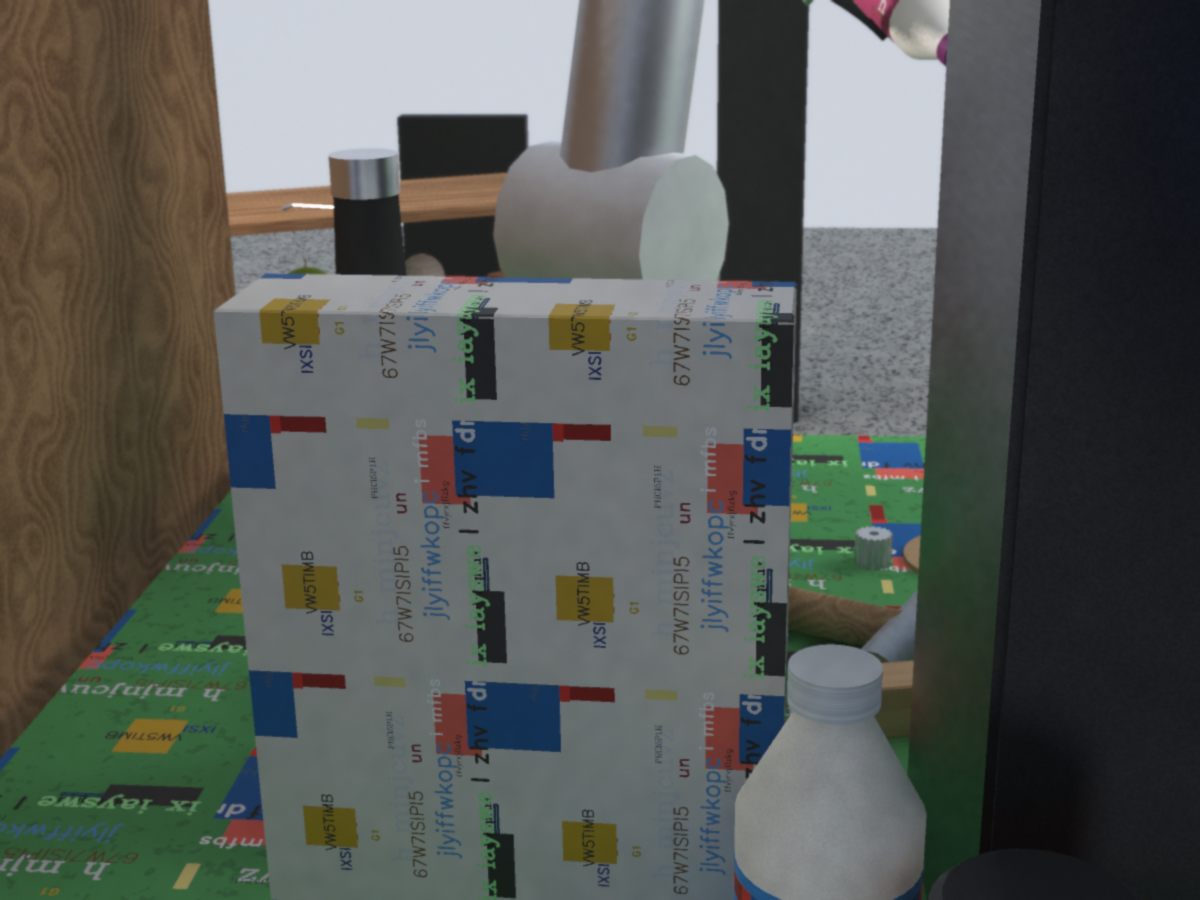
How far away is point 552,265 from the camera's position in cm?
101.8

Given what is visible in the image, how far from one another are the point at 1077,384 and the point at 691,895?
9.58 inches

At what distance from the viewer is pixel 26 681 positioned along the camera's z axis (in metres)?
0.92

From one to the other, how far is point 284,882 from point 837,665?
9.45 inches

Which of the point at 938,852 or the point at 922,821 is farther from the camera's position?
the point at 938,852

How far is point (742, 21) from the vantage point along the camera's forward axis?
10.175ft

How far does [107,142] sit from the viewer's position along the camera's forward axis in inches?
40.31

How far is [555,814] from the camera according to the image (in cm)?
59.3

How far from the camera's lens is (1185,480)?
19.09 inches

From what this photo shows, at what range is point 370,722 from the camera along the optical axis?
0.59 meters

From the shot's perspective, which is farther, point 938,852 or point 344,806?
point 938,852

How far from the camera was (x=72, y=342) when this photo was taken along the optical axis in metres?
0.98

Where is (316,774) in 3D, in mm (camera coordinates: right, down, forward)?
(-105, 120, 601)

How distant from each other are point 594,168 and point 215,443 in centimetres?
41.1

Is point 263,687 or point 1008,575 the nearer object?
point 1008,575

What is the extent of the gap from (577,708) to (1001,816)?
0.491 ft

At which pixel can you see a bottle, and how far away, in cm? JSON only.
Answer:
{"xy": [912, 25], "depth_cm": 130.2}

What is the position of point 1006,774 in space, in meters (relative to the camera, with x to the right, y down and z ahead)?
(0.131, 0.105, 0.523)
